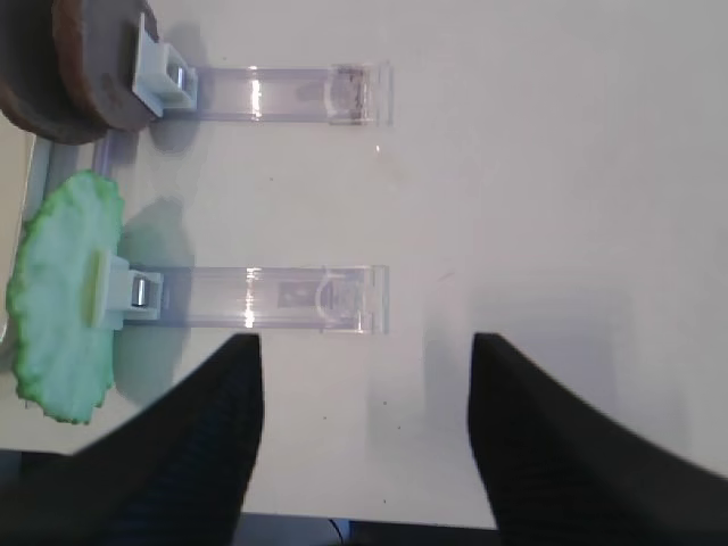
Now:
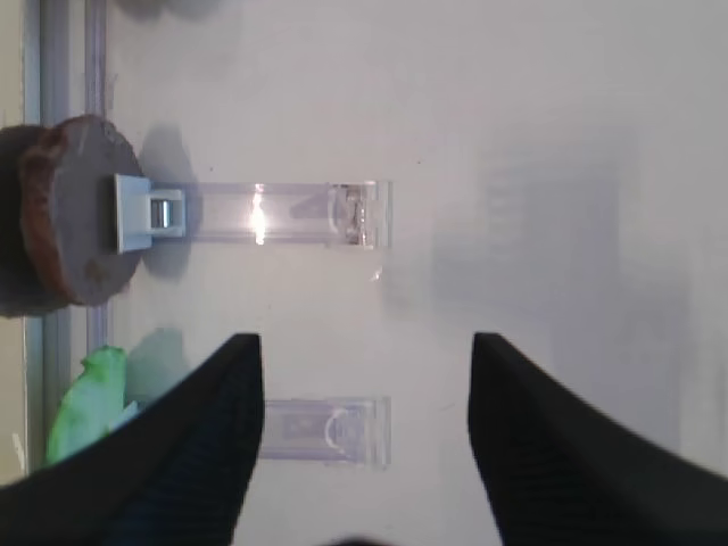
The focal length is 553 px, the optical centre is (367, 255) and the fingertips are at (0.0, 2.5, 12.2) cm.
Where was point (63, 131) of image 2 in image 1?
out of view
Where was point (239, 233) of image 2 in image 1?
[245, 112]
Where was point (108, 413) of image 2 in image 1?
[103, 235]
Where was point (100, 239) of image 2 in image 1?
[119, 71]
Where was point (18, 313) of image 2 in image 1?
[30, 124]
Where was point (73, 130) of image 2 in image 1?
out of view
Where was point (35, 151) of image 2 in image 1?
out of view
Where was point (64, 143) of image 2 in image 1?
out of view
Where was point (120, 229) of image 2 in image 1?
[137, 68]
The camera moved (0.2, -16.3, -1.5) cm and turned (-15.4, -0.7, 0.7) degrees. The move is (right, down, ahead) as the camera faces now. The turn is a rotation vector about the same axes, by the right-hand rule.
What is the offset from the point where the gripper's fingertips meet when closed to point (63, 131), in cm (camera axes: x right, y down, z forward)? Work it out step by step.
Match in image 1: out of view, so can't triangulate
Estimated depth ~ 24.6 cm
Right of the camera ~ -13.3 cm
Down from the camera ~ -5.5 cm
From the fingertips = (right, down, depth) - fingertips = (-13.3, -5.5, 24.6) - (0.0, 2.5, 12.2) = (-13.3, -8.0, 12.4) cm
If I closed now, would that point be between the fingertips? no
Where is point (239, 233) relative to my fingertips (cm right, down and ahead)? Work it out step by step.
Match in image 1: (245, 112)
Lens distortion: small
Corrected for the turn = (245, 112) rotated by (15.4, 0.7, -0.7) degrees = (235, -61)
Disparity in y = -61 - 233 = -294 px
Pixels from centre = -61 - 255 = -316 px
Depth = (focal length * move down - pixels from centre * move ahead) / disparity = (553 * (-16.3) - (-316) * (-1.5)) / (-294) = (-9013.9 - 474) / (-294) = -9487.9 / (-294) = 32.3 cm
Right of the camera = (x - centre x) * depth / focal length = (239 - 367) * 32.3 / 553 = -7.5 cm
Down from the camera = (y - centre y) * depth / focal length = (233 - 255) * 32.3 / 553 = -1.3 cm
From the fingertips = (right, down, depth) - fingertips = (-7.5, -1.3, 32.3) - (0.0, 2.5, 12.2) = (-7.5, -3.8, 20.1) cm
If I closed now, would that point be between the fingertips? no
